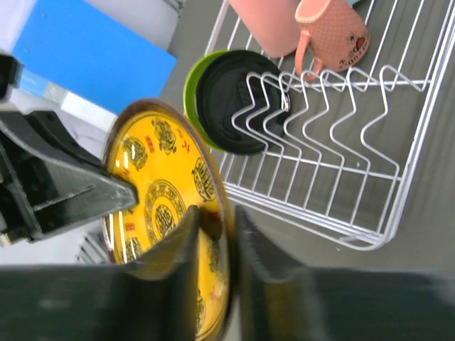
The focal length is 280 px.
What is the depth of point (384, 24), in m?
0.36
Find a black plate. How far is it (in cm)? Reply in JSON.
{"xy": [222, 90], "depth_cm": 38.7}
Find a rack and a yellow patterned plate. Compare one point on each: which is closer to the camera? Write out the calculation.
Rack: pixel (334, 177), depth: about 36.0 cm
Yellow patterned plate: pixel (155, 150), depth: about 17.7 cm
Comparison: 17.7 < 36.0
Answer: yellow patterned plate
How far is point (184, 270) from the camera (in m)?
0.07
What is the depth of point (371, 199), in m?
0.32
